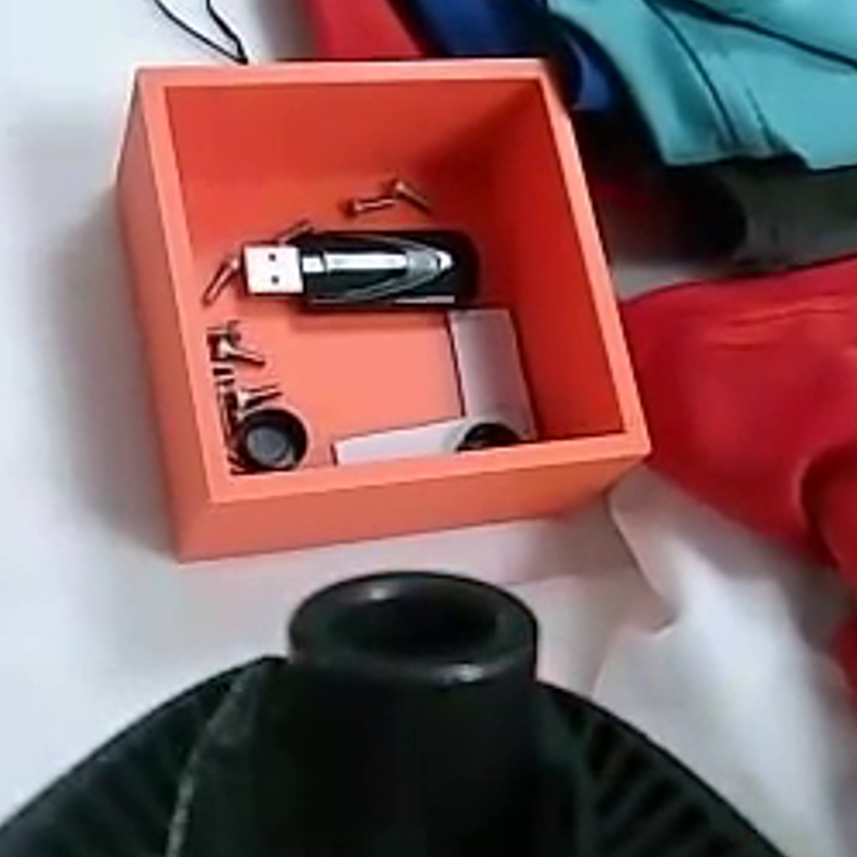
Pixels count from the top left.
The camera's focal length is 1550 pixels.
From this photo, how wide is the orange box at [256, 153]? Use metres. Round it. about 0.11 metres
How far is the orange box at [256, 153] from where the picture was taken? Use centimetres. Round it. about 37 centimetres
